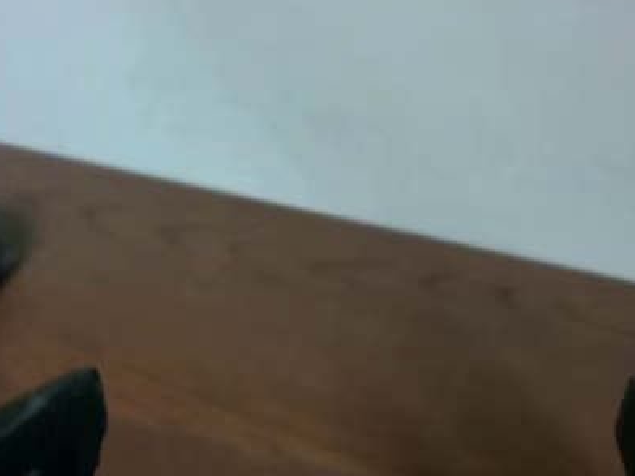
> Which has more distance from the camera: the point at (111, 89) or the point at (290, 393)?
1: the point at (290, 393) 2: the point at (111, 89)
2
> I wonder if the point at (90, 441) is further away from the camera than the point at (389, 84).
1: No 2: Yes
1
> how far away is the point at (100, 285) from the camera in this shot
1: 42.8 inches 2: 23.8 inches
2
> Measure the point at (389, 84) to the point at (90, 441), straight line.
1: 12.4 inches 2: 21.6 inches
2
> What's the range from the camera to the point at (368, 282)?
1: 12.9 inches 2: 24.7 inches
2
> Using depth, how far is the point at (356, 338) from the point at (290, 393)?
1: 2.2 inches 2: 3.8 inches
2
